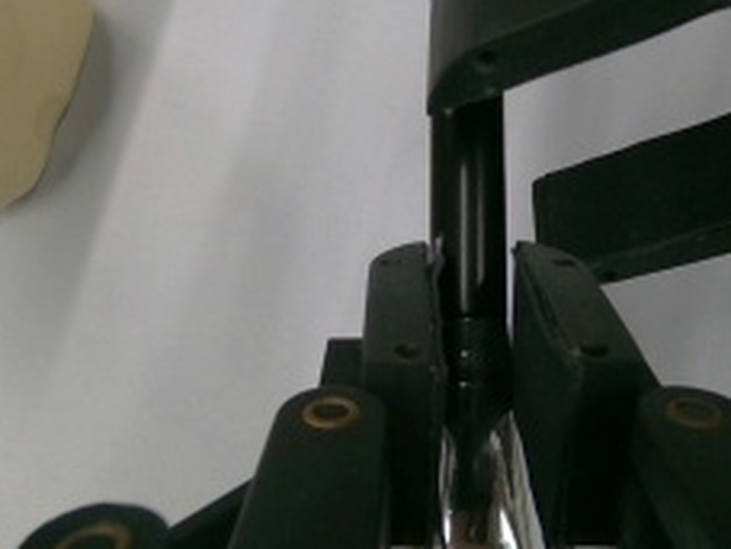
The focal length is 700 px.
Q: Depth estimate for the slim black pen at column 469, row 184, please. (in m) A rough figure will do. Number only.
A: 0.09
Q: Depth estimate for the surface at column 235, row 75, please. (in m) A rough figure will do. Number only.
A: 0.22
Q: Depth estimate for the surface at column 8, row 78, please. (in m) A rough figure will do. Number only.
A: 0.19
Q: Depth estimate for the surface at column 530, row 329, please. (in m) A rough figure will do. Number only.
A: 0.08
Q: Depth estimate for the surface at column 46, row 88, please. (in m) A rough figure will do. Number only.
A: 0.21
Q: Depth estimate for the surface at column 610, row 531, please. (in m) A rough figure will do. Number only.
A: 0.08
